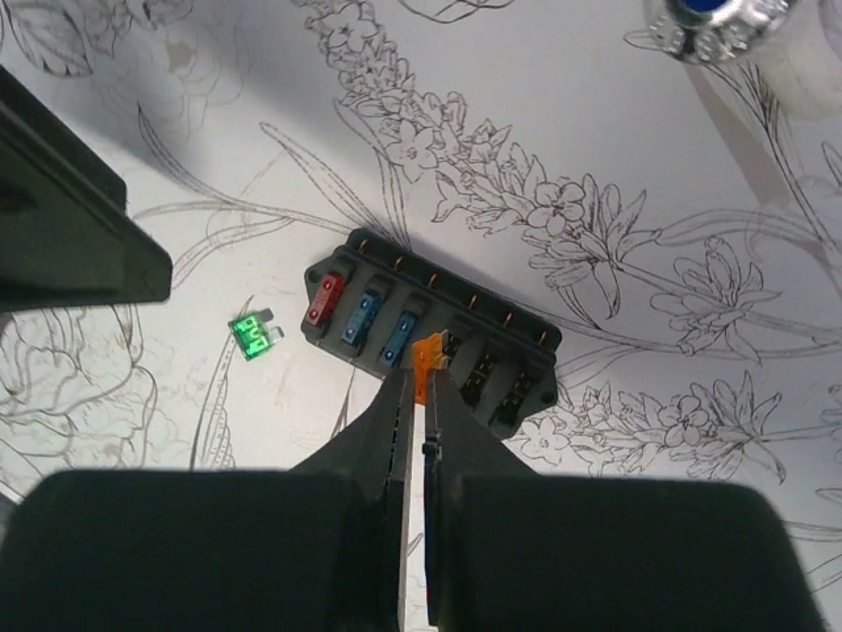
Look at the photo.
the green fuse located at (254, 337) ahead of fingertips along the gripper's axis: 6 centimeters.
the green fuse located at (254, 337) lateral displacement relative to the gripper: Left by 7 centimeters.
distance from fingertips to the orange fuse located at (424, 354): 1 centimeter.
